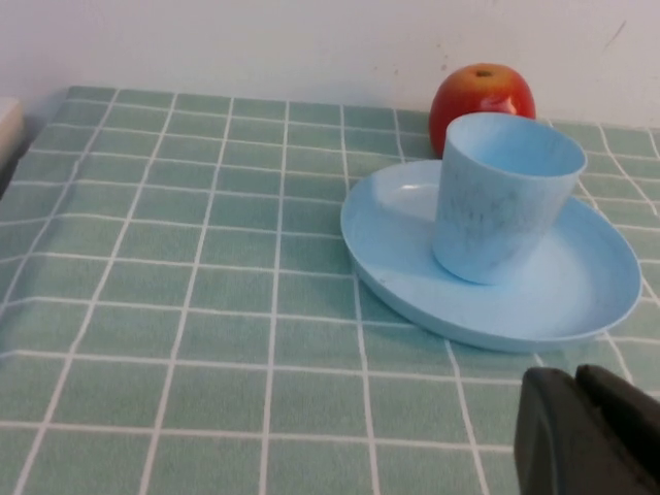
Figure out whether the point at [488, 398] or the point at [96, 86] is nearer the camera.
The point at [488, 398]
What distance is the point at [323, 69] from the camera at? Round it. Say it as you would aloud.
Fifty-six centimetres
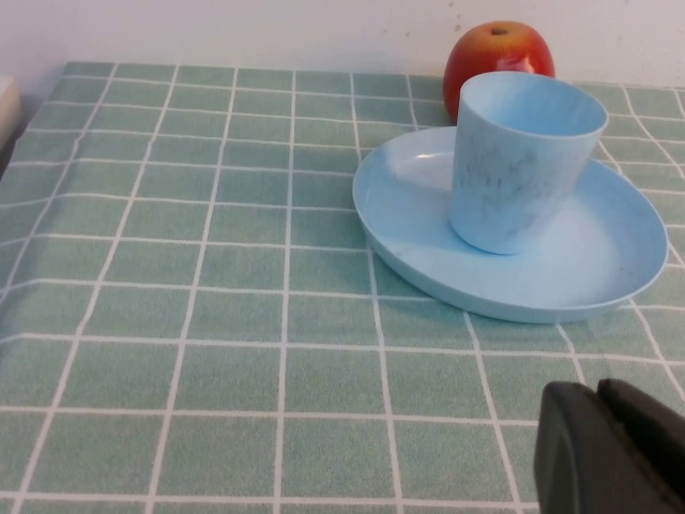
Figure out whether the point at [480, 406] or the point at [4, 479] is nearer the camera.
The point at [4, 479]
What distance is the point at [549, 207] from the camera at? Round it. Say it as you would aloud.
Thirty-seven centimetres
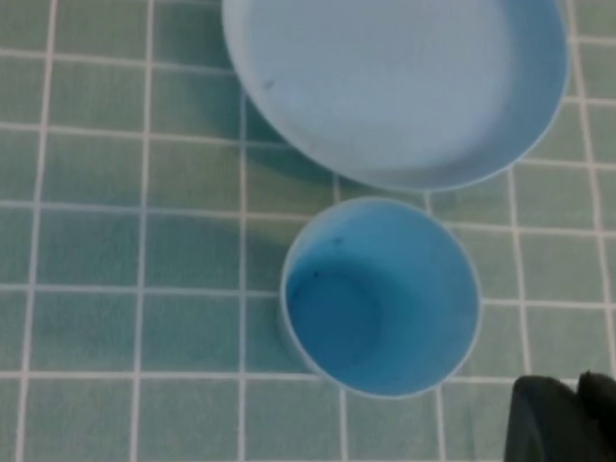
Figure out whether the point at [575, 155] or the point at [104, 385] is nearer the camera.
The point at [104, 385]
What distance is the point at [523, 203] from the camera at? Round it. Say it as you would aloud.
Forty centimetres
